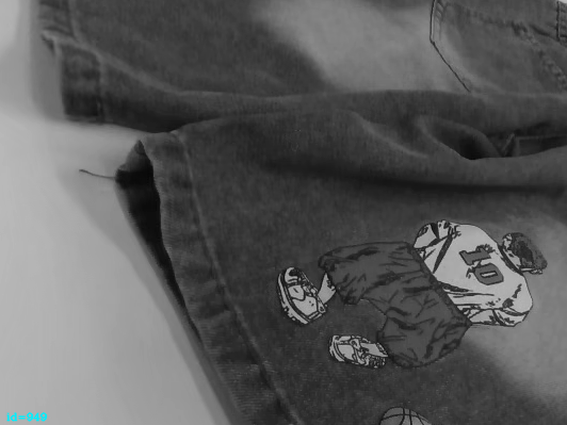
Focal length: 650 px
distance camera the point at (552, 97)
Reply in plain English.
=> About 388 millimetres from the camera.
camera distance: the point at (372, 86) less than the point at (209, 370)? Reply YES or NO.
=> NO.
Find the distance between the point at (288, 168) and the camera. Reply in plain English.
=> I'd estimate 282 millimetres.
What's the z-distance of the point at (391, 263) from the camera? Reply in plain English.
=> It's roughly 280 millimetres from the lens.
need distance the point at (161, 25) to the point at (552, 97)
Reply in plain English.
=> 229 millimetres or so.
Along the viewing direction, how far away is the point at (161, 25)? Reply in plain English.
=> About 327 millimetres.
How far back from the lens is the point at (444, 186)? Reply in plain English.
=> 318 millimetres, roughly.
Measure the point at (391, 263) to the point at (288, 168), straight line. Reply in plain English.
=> It's about 61 millimetres.
